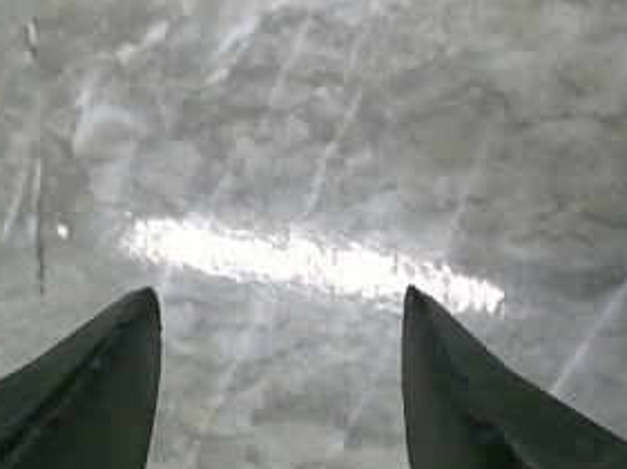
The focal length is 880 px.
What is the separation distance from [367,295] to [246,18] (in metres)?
0.075

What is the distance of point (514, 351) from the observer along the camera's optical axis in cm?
20.7

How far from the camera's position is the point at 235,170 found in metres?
0.226

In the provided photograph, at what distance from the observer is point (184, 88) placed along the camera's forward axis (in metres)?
0.226

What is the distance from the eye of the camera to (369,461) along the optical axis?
22.9cm

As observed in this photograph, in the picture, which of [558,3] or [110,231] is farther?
[110,231]

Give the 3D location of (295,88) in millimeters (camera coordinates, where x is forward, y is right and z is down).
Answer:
(214, -4, -36)

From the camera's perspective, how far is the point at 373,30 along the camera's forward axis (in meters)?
0.203

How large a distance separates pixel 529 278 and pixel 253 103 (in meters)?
0.080

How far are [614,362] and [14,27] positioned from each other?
7.12 inches

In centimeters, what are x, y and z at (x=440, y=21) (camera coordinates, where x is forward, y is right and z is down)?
(19.6, 2.9, -4.8)

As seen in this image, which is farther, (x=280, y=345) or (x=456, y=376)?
(x=280, y=345)

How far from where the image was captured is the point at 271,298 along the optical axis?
9.05 inches

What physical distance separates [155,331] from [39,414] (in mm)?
56

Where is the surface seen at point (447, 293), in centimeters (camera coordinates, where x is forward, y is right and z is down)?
(21.0, 3.2, 1.4)

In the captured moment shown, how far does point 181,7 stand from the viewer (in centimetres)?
22.1

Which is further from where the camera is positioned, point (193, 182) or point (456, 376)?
point (193, 182)

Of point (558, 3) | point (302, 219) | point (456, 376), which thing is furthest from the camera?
point (302, 219)

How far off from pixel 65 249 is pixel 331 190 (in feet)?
0.282

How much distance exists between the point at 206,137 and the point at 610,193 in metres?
0.101

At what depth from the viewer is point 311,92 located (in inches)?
8.37

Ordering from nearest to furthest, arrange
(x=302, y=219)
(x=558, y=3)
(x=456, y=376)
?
(x=456, y=376) → (x=558, y=3) → (x=302, y=219)

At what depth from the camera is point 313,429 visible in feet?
0.766
